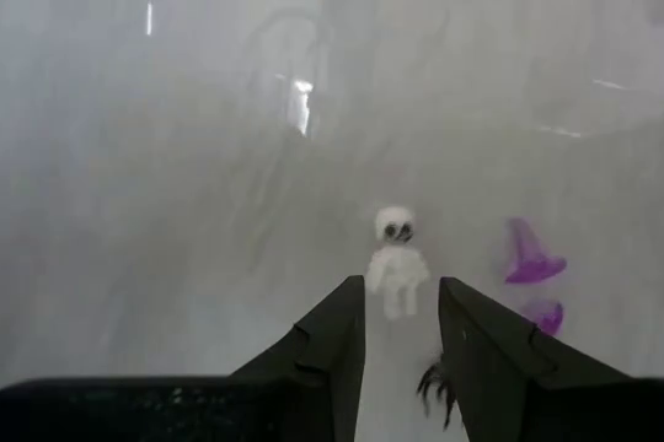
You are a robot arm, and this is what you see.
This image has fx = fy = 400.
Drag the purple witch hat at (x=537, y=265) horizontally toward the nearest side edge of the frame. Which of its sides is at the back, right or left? left
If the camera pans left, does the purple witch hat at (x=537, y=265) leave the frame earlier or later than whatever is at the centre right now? earlier
